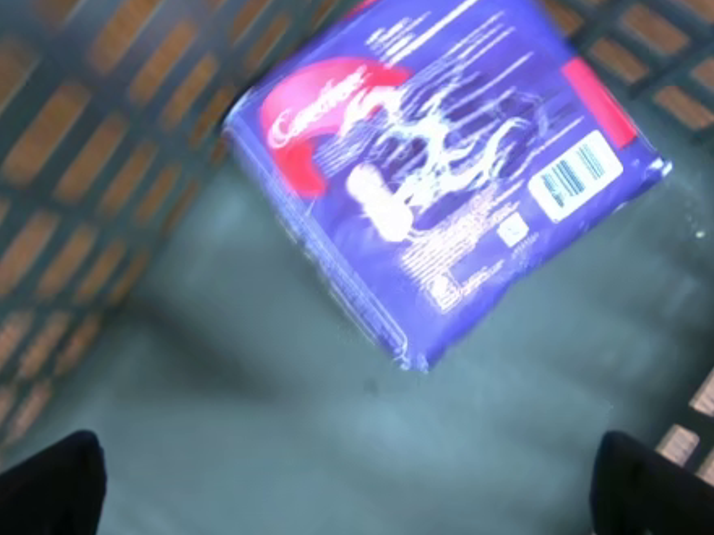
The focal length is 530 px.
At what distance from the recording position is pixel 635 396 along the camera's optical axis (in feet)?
0.804

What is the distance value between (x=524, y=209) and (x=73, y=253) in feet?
0.520

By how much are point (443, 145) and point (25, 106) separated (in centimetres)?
13.1

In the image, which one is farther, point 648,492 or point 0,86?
point 0,86

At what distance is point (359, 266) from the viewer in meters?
0.193

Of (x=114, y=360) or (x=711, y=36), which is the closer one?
(x=711, y=36)

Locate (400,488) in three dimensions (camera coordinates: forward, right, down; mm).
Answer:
(243, 20, 102)

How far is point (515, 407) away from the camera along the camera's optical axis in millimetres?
245

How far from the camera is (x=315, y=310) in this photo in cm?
24.4

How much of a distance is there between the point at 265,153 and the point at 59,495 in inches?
5.44

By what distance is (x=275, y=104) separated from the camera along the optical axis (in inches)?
7.57

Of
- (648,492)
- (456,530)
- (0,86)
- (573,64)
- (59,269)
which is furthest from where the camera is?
(456,530)

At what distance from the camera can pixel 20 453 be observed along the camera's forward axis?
237mm

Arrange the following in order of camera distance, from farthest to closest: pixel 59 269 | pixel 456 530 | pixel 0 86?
1. pixel 456 530
2. pixel 59 269
3. pixel 0 86

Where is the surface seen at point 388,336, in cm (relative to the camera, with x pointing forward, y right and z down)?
(19.5, 1.1, 2.5)

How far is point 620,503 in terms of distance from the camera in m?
0.078

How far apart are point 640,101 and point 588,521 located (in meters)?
0.211

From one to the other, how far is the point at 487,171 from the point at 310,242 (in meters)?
0.069

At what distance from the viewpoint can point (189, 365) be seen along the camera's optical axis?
24.2 centimetres

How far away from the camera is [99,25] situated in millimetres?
124

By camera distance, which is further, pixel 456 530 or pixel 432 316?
pixel 456 530

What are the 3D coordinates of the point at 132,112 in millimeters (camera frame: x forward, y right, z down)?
(156, -67, -46)

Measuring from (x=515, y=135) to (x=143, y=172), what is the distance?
0.133m
